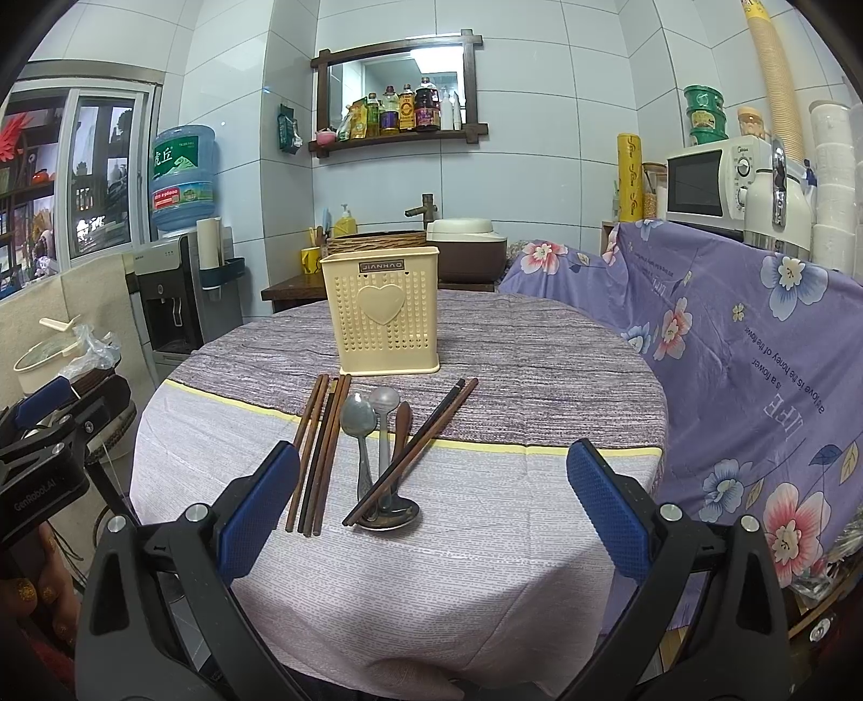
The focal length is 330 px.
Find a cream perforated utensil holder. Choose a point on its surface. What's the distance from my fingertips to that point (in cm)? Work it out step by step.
Where the fingertips would meet: at (435, 439), depth ≈ 12.9 cm
Cream perforated utensil holder: at (382, 308), depth ≈ 39.2 cm
Forward = object depth - fingertip depth = 39.2 - 12.9 = 26.3 cm
Right of the fingertips ≈ -6.2 cm
Down from the fingertips ≈ -8.4 cm
Total distance = sqrt(forward^2 + right^2 + down^2) = sqrt(26.3^2 + (-6.2)^2 + (-8.4)^2) = 28.3 cm
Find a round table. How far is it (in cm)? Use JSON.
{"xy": [432, 540], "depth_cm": 19.8}
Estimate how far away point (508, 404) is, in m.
0.35
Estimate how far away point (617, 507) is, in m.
0.07
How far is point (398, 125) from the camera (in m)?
1.11
